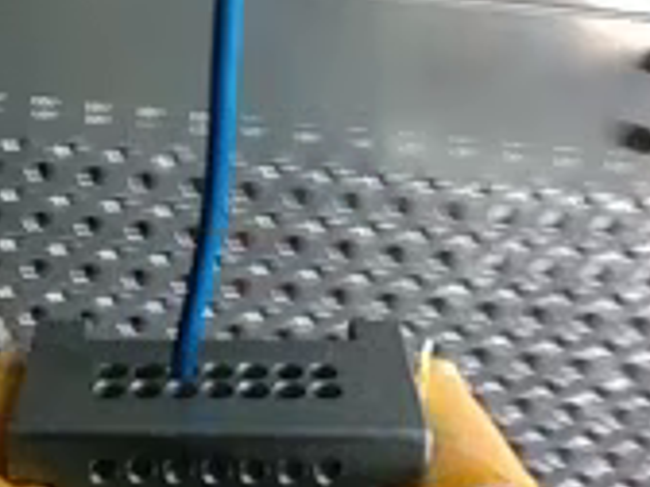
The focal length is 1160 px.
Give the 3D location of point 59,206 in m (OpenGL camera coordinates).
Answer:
(-0.103, 0.014, -0.444)

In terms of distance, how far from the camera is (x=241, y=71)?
433mm

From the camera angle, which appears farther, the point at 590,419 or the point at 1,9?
the point at 590,419

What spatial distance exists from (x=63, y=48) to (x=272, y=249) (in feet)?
0.37

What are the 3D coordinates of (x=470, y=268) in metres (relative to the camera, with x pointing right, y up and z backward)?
(0.057, -0.010, -0.469)

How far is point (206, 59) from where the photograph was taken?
0.43 metres

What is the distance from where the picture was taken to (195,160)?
44.4 cm

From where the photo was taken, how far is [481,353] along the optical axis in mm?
482

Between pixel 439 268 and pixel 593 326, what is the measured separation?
0.222 ft

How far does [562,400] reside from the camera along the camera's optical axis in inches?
19.33

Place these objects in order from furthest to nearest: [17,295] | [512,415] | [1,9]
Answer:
[512,415] → [17,295] → [1,9]

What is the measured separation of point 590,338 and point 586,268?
0.097 ft

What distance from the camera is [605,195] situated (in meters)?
0.47

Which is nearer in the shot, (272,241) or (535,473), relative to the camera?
(272,241)

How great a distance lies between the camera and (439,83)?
1.455 feet

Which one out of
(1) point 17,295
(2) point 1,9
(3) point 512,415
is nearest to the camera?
(2) point 1,9

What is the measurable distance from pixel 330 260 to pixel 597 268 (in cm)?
10.6

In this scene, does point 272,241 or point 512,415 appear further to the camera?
point 512,415

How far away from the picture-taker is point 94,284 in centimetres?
45.5

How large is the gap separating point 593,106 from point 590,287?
0.07m

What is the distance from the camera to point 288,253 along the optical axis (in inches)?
18.14

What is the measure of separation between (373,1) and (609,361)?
176 millimetres

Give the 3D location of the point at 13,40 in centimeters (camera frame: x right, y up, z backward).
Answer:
(-11.5, 7.5, -42.2)
